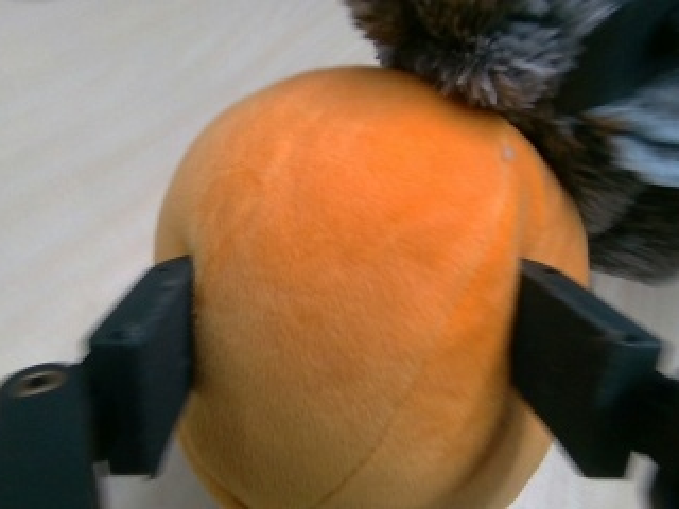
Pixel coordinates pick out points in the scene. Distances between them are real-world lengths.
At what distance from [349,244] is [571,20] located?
0.245 feet

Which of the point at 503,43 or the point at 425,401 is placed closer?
the point at 425,401

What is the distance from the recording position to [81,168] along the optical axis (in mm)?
214

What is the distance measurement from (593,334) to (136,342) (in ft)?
0.22

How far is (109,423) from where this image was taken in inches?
2.53

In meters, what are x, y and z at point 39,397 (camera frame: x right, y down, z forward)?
(-0.039, 0.019, 0.057)

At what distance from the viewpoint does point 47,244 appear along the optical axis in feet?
0.60

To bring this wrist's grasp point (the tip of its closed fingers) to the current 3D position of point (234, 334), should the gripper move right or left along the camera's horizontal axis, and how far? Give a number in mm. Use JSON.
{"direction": "left", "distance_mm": 20}

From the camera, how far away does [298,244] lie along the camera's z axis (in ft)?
0.27

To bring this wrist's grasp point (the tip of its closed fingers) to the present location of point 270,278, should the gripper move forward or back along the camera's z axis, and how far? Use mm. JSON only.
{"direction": "back", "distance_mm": 33}

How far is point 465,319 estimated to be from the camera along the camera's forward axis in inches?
3.23

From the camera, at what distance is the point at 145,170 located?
8.73 inches

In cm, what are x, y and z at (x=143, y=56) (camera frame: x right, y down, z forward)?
(-12.7, -12.8, 28.8)

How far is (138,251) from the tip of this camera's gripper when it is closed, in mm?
116

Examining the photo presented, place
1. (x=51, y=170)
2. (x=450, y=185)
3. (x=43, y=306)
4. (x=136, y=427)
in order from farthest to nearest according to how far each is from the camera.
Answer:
1. (x=51, y=170)
2. (x=43, y=306)
3. (x=450, y=185)
4. (x=136, y=427)

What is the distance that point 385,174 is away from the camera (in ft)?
0.28

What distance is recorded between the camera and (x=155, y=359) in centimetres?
6.7

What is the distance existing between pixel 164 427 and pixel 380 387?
36 mm

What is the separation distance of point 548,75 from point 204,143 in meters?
0.08

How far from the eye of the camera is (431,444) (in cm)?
8.0

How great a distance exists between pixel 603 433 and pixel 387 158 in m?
0.06

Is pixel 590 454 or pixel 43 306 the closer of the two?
pixel 590 454

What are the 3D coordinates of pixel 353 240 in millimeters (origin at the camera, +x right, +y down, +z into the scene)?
(2, -2, 81)

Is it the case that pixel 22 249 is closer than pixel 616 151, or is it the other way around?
pixel 616 151

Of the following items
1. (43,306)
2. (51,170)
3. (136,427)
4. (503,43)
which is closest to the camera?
(136,427)

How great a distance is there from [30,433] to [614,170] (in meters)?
0.13

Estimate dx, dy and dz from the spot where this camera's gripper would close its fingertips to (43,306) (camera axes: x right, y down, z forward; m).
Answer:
(-0.113, 0.012, 0.051)
